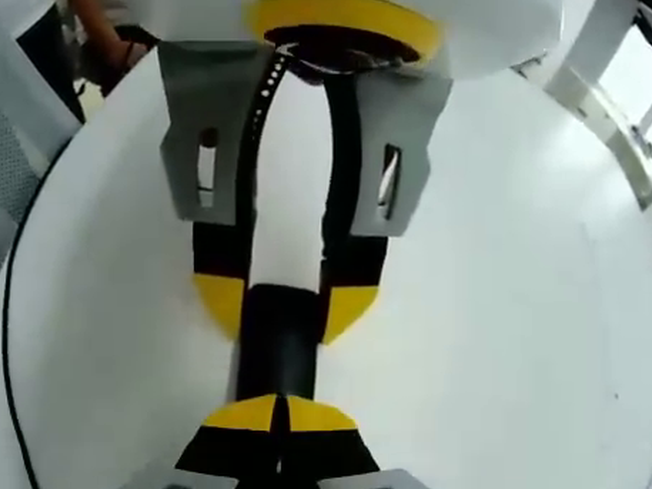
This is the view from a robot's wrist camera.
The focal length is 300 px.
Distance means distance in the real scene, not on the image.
**Between point column 201, row 90 and point column 311, row 188, what's the distance? Round it. Use a full sentence.**
Point column 311, row 188 lies at a distance from point column 201, row 90 of about 13 cm.

**How far away from the viewer does point column 504, row 111 sit? Round it. Use a full sentence.**
Looking through the camera, point column 504, row 111 is about 37 cm away.

**Point column 505, row 263 further away than point column 434, row 150? Answer yes or no.**
no

**camera to point column 248, row 177 distance pls
Round it. Use a full sentence.**
The scene depth at point column 248, row 177 is 10 cm.

**Given point column 311, row 188 and point column 403, row 334, return the one farther from the camera. Use a full sentence.**
Between point column 403, row 334 and point column 311, row 188, the one that lies farther from the camera is point column 311, row 188.

